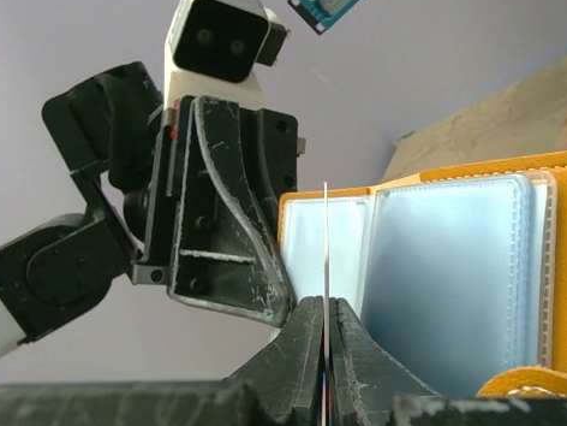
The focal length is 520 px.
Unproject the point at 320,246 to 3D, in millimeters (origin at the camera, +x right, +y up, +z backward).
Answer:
(14, -12, -189)

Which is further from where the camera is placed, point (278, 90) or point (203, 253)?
point (278, 90)

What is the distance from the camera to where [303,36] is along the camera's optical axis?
90.7 cm

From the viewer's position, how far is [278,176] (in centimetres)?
25.9

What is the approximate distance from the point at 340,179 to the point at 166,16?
15.32 inches

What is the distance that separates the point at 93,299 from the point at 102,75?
5.29 inches

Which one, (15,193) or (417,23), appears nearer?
(15,193)

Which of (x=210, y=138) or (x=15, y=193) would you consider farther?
(x=15, y=193)

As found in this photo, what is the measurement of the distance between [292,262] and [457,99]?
0.730 m

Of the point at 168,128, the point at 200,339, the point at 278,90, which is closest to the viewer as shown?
the point at 168,128

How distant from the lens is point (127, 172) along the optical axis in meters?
0.327

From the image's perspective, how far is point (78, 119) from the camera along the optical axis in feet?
1.068

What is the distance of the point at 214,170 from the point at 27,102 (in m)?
0.581

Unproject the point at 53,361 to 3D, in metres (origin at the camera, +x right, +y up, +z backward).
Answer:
(-0.281, -0.183, -0.665)

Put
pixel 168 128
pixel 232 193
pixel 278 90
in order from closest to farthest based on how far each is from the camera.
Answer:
1. pixel 232 193
2. pixel 168 128
3. pixel 278 90

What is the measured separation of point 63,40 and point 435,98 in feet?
1.887

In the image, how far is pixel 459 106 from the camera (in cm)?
85.6

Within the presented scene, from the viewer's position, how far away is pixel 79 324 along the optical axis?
27.05 inches

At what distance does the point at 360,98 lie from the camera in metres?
0.956

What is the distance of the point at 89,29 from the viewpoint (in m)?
0.782

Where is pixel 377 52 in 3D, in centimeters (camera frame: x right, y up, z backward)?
(15.6, 26.4, -85.1)

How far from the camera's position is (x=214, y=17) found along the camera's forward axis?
10.35 inches

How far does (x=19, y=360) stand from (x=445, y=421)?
2.352 feet
